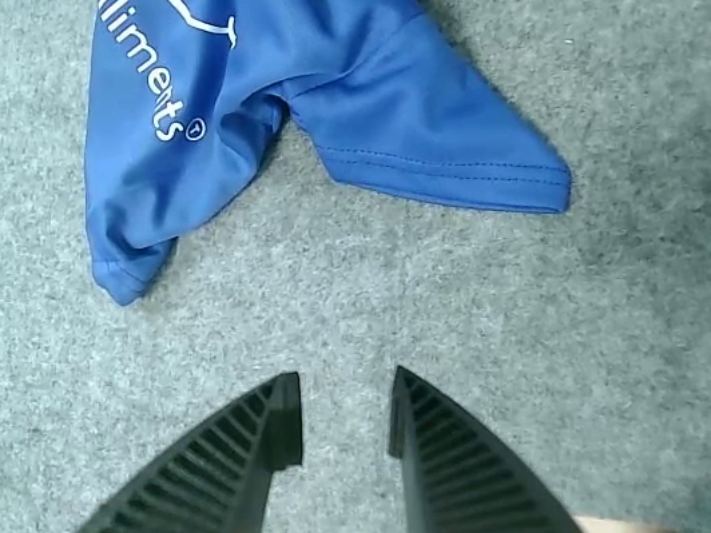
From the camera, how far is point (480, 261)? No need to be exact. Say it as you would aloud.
twenty-six centimetres
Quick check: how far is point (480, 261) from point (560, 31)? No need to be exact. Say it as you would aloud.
ten centimetres
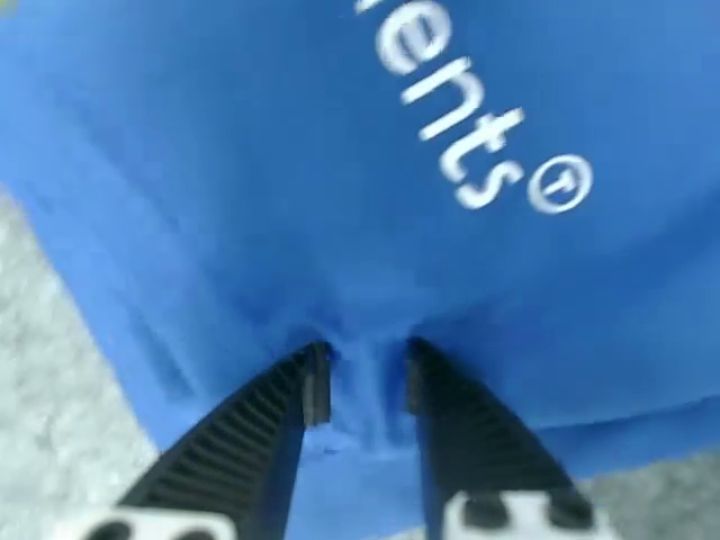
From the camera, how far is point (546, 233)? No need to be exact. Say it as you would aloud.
twelve centimetres
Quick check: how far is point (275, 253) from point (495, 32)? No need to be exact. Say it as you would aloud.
seven centimetres
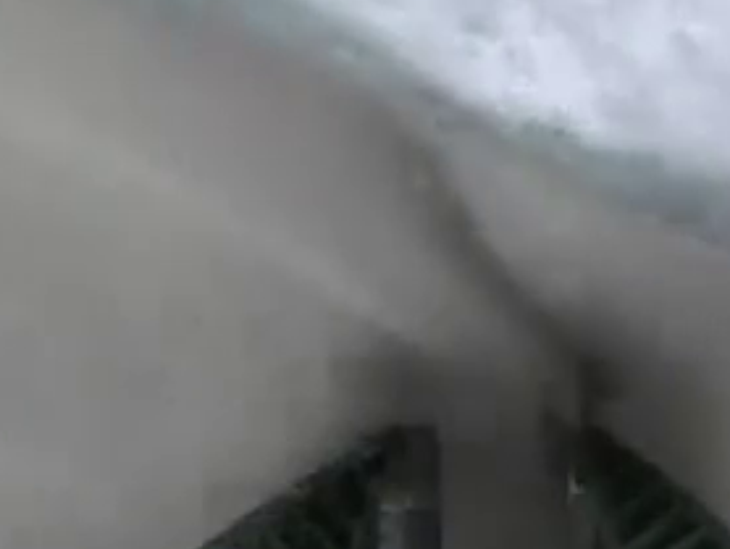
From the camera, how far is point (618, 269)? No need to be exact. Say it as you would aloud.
twelve centimetres
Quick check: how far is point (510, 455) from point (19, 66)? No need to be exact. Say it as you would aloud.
six centimetres
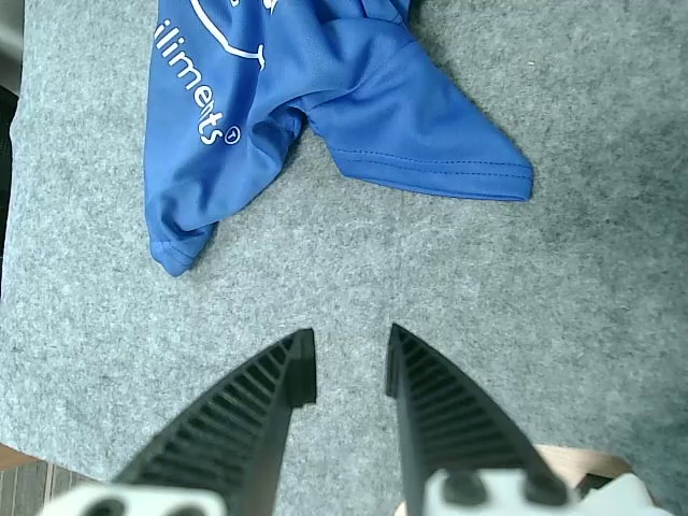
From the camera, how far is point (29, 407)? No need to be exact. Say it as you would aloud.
forty centimetres
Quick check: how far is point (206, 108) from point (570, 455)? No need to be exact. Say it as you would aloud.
twenty-eight centimetres
